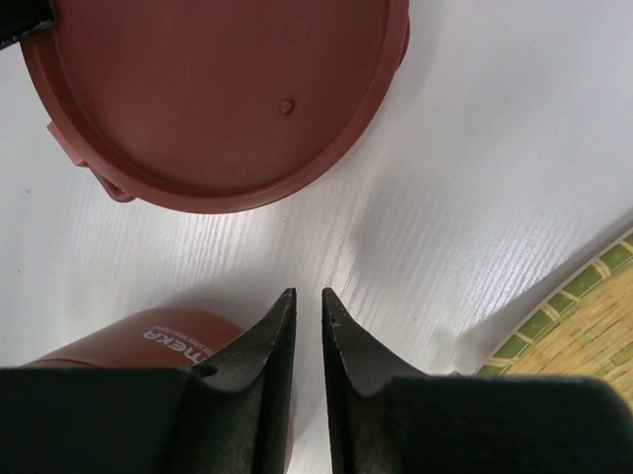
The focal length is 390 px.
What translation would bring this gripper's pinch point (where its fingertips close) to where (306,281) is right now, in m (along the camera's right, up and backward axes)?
(-0.002, -0.004, -0.077)

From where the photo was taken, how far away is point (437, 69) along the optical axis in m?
0.189

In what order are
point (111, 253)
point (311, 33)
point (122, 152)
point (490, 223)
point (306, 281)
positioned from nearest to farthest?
1. point (311, 33)
2. point (122, 152)
3. point (490, 223)
4. point (306, 281)
5. point (111, 253)

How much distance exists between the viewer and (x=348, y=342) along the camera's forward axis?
92mm

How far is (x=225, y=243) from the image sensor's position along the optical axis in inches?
9.26

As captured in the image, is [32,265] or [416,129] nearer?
[416,129]

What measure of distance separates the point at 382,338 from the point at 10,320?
281 mm

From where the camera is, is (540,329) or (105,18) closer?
(105,18)

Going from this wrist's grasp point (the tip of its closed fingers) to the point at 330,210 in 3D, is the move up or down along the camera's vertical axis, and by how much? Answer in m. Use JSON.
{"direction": "up", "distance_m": 0.036}

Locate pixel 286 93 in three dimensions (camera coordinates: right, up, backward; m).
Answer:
(-0.011, 0.056, -0.146)

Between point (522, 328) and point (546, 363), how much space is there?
0.024 metres

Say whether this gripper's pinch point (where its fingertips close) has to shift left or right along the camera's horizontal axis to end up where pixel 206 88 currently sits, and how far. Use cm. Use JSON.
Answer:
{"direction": "left", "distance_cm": 4.0}

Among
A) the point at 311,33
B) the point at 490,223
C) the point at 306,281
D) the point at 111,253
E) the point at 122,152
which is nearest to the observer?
the point at 311,33

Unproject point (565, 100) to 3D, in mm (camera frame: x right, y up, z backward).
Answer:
(115, 65, -178)

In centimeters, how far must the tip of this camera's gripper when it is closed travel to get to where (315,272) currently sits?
7.5

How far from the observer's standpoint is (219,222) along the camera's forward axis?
0.234 m

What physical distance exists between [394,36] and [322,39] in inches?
1.01

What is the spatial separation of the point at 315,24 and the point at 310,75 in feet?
0.057

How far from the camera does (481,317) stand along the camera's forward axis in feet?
0.670

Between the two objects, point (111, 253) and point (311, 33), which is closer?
point (311, 33)

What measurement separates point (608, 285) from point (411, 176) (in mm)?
105

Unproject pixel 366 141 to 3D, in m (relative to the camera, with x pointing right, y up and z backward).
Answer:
(0.026, 0.052, -0.204)

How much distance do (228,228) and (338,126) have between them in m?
0.114

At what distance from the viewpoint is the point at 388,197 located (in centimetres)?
20.6

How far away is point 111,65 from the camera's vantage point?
0.509 ft

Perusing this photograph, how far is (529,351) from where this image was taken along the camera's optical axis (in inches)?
7.37

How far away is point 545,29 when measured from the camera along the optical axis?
17.5 cm
